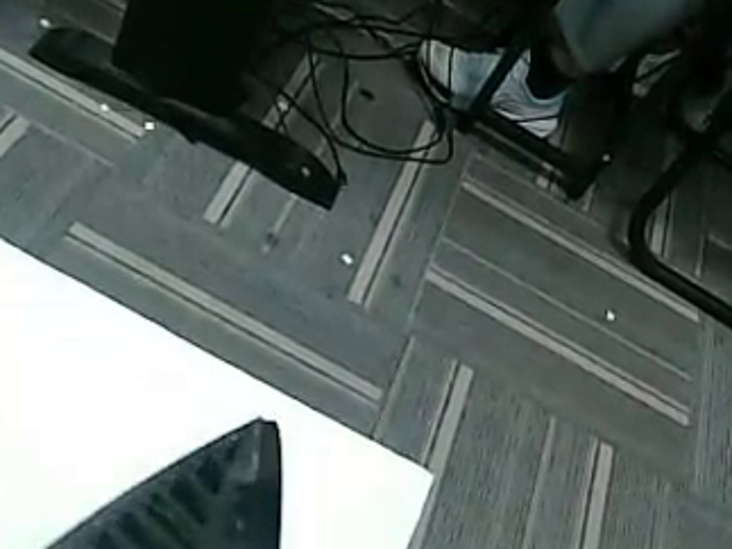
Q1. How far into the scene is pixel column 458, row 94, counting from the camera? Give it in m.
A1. 1.66 m

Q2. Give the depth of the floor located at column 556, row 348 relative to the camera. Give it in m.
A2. 1.46 m

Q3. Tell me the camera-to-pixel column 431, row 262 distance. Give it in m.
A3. 1.47 m

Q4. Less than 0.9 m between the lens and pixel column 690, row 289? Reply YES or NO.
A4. NO

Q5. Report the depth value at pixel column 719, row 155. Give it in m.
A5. 1.88 m

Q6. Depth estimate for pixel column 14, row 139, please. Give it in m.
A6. 1.31 m

